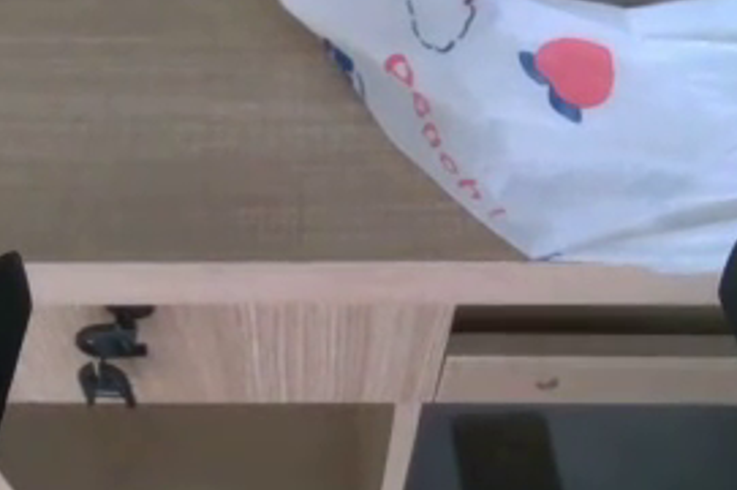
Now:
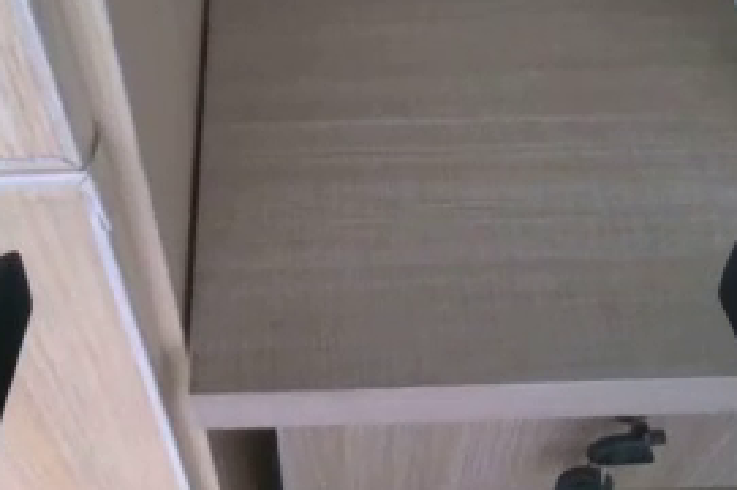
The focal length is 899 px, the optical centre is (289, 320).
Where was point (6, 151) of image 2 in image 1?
out of view
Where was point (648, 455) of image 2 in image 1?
[139, 348]
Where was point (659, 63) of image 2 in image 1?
out of view
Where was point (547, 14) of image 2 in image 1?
out of view
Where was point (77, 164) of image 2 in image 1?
out of view
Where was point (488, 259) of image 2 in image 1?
out of view
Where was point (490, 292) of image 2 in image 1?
out of view
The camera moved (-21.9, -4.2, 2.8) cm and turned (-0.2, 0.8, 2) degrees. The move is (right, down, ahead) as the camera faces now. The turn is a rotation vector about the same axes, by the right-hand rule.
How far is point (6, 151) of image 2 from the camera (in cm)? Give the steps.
In image 1: out of view, so can't triangulate
Estimated depth ≈ 22.5 cm
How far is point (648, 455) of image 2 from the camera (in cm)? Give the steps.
In image 1: (139, 348)
Lens distortion: small
Corrected for the turn = (139, 348) rotated by (0.2, -0.8, -2) degrees = (127, 350)
Parallax in x = 127 - 648 = -521 px
Pixels from centre = 127 - 289 = -162 px
Depth = (focal length * move right - pixels from centre * move ahead) / parallax = (899 * (-21.9) - (-162) * 2.8) / (-521) = (-19688.1 - (-453.6)) / (-521) = -19234.5 / (-521) = 36.9 cm
